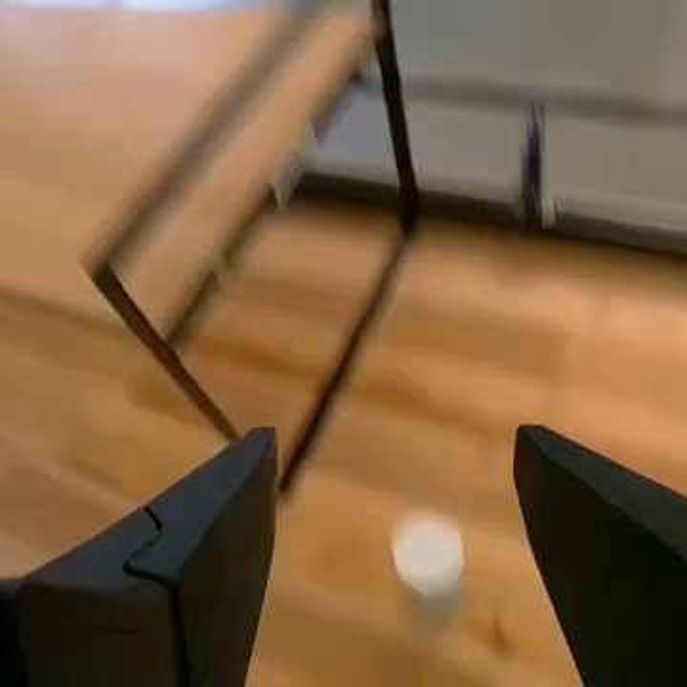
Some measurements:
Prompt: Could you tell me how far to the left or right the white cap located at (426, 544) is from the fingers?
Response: right: 1.8 cm

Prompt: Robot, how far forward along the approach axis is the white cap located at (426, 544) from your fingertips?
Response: about 9.4 cm

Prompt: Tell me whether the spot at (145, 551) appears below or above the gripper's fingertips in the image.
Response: below

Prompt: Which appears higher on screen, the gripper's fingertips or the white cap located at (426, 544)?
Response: the gripper's fingertips

